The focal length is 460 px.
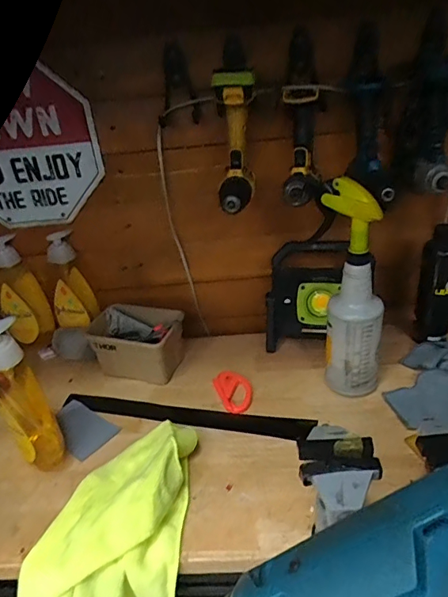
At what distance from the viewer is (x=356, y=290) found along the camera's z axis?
0.664m

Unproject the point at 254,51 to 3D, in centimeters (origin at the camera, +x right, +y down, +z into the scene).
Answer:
(4.8, -38.9, 72.5)

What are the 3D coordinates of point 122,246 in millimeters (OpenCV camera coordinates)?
(-197, -101, 896)

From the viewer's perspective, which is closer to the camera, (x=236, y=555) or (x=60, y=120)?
(x=236, y=555)

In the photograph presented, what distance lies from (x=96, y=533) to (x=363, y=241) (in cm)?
50.5

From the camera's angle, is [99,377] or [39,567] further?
[99,377]

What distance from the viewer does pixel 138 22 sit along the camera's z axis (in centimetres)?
70.6

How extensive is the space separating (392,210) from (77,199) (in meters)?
0.554

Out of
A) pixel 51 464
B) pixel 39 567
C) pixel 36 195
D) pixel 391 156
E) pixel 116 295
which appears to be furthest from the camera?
pixel 116 295

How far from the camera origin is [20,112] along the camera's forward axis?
0.779 metres

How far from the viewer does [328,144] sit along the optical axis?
771 mm

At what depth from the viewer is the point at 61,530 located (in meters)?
0.575

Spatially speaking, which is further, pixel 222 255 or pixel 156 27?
pixel 222 255

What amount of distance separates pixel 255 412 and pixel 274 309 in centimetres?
19.7

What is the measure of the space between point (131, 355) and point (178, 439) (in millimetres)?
211

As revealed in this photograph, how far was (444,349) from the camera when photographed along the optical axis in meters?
0.785

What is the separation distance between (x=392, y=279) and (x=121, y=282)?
1.751 ft

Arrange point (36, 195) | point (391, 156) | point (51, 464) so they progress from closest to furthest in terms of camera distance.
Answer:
1. point (51, 464)
2. point (391, 156)
3. point (36, 195)

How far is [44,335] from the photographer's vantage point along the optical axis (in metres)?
0.934

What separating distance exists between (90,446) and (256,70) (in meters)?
0.662

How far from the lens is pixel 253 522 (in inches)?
22.80

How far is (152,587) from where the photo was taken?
0.533 m

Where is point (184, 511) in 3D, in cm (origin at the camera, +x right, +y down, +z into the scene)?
(-5.0, 27.5, 59.4)
